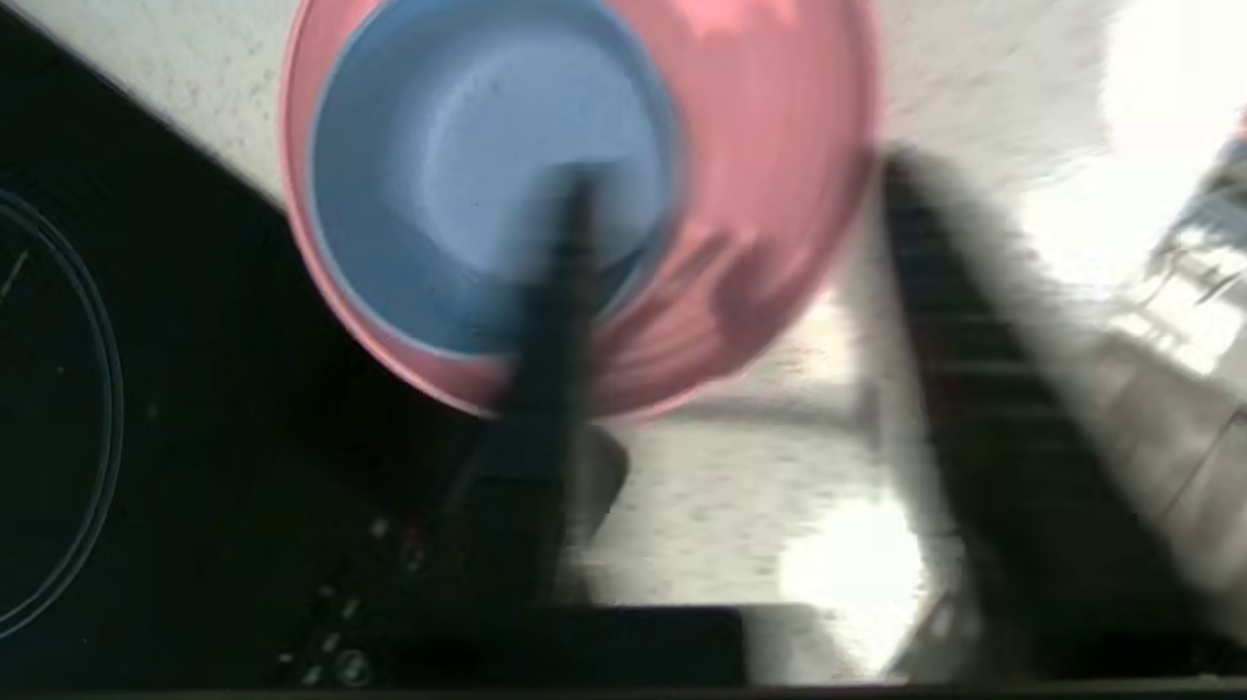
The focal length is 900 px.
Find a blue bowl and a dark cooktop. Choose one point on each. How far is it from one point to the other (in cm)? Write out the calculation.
Blue bowl: at (492, 88), depth ≈ 28.9 cm
Dark cooktop: at (88, 406), depth ≈ 34.4 cm
Offset in the image plane ≈ 20.3 cm
Depth offset = 34.4 - 28.9 = 5.5 cm
Distance = sqrt(offset in the image plane^2 + depth offset^2) = sqrt(20.3^2 + 5.5^2) = 21.0 cm
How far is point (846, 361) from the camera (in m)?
0.271
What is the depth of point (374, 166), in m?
0.282
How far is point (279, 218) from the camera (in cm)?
32.4
